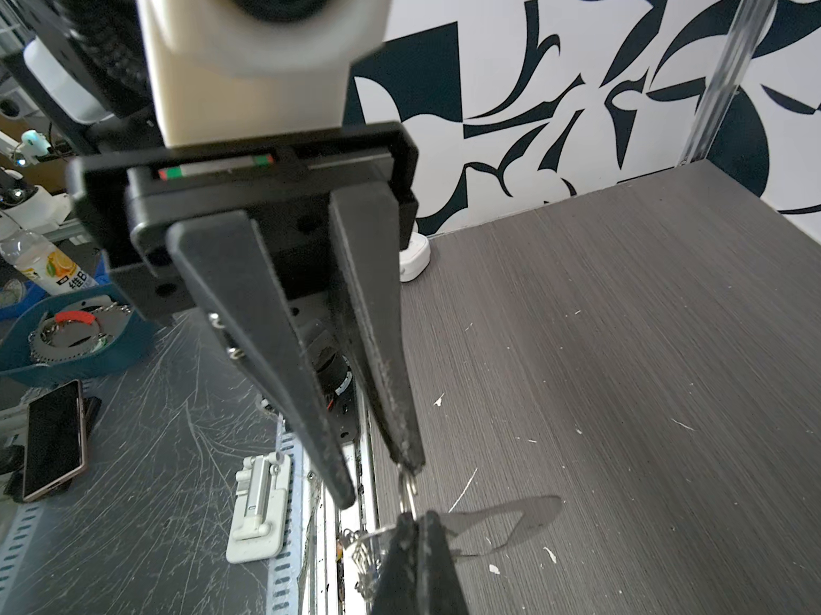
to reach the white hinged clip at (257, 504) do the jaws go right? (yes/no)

No.

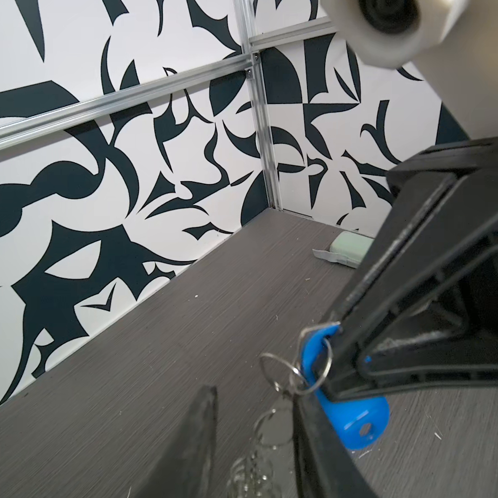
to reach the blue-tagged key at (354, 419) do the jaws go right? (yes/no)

Yes.

